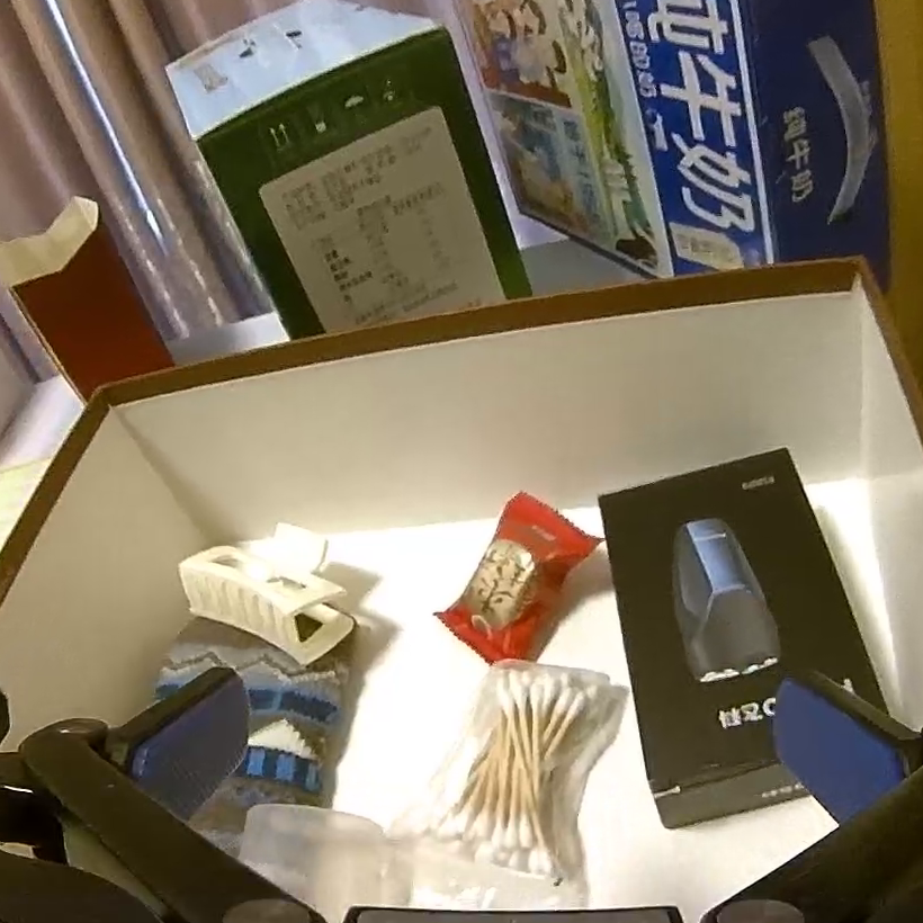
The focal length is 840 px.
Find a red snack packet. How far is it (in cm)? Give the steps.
Pixel: (499, 614)
Opposite edges: (475, 650), (560, 515)
Apparent size = √((560 - 475)² + (650 - 515)²) = 160 px
Actual size ≈ 6.6 cm
Depth = focal length × actual size / apparent size = 840 × 6.6 / 160 = 34.6 cm
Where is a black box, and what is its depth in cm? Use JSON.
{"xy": [729, 593], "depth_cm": 28.1}
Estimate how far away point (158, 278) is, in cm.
140.1
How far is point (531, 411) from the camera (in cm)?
34.4
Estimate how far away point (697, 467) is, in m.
0.355
